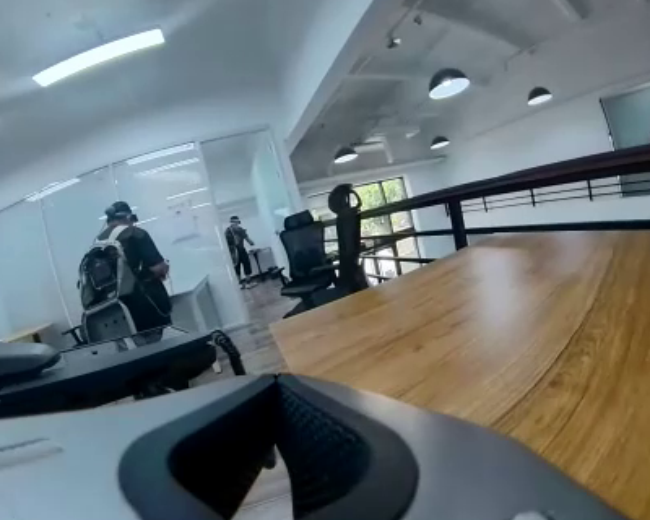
What distance is there between the spot at pixel <283, 156> and the spot at pixel <280, 197>?
(A) 0.3 m
(B) 0.6 m
-> (B)
How far from the camera would you say the spot at pixel <203, 324> is?
(A) 1.0 m
(B) 1.9 m
(C) 0.5 m
(D) 3.6 m
-> (B)
What is the distance between the camera and the spot at pixel <83, 200>?
(A) 1.4 m
(B) 2.1 m
-> (B)
Which one is more in the foreground, the spot at pixel <265, 163> or the spot at pixel <291, 125>?
(A) the spot at pixel <291, 125>
(B) the spot at pixel <265, 163>
-> (A)
the depth at the spot at pixel <280, 197>?
(A) 3.3 m
(B) 2.3 m
-> (A)
Guess how far the spot at pixel <283, 156> is from the lens.
(A) 4.5 m
(B) 6.7 m
(C) 9.9 m
(D) 3.0 m
-> (D)
camera to the spot at pixel <277, 158> distance pls
(A) 4.4 m
(B) 3.0 m
-> (B)
